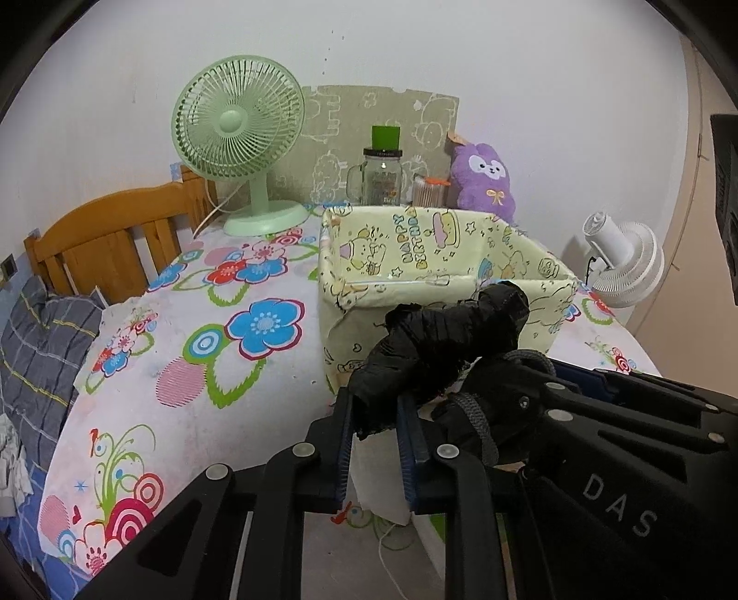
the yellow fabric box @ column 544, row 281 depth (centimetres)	17.1
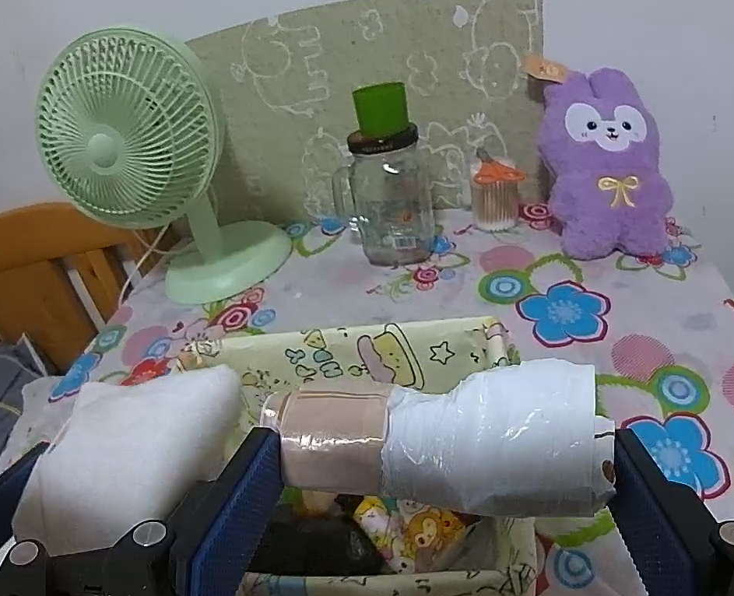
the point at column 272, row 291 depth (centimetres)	52.3
